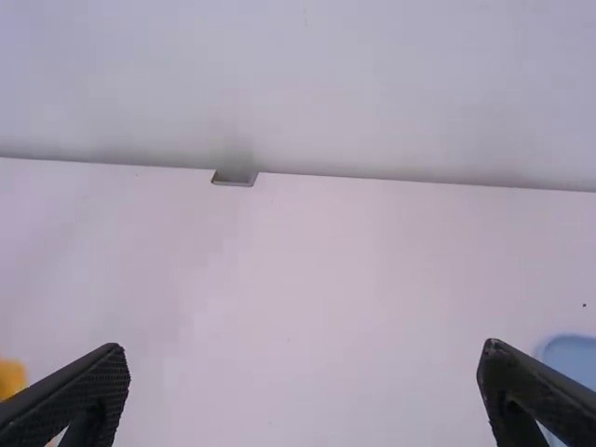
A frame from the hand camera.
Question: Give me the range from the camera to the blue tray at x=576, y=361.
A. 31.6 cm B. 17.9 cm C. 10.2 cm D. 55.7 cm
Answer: A.

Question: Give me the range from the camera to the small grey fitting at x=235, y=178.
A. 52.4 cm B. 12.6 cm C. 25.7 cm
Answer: A.

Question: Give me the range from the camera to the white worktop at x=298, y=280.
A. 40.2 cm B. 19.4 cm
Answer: A.

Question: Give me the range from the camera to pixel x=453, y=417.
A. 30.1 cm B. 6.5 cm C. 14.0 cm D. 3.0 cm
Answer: A.

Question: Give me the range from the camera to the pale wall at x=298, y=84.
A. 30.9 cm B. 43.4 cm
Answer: B.

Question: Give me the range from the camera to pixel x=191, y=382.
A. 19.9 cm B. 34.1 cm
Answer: B.

